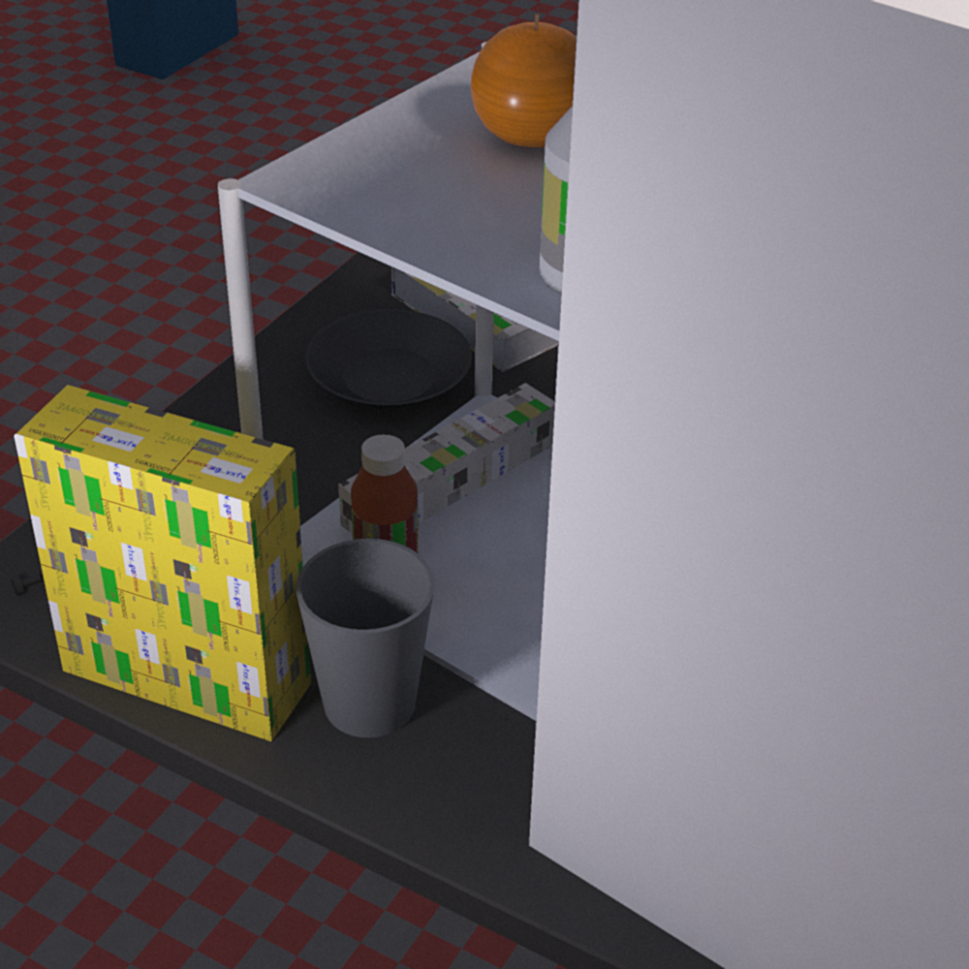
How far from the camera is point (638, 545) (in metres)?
0.83

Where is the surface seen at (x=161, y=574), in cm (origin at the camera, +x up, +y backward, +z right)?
(-5.7, -103.9, -20.7)

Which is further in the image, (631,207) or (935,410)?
(631,207)

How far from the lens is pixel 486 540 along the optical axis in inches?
49.43

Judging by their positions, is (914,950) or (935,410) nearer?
(935,410)

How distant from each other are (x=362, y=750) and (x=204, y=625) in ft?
0.46

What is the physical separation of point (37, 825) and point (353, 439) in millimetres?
1104

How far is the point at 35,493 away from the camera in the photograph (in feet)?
3.41

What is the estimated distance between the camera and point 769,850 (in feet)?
2.91

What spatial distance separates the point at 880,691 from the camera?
0.77 metres

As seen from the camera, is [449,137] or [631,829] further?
[449,137]

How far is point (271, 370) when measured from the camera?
4.706ft

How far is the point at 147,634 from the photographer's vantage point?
1.08 metres

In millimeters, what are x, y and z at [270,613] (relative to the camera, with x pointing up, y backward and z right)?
(-83, -1042, -137)

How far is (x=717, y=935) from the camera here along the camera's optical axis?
0.96m

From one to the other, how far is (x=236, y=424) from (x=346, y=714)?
0.37m

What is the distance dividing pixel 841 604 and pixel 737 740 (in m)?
0.13
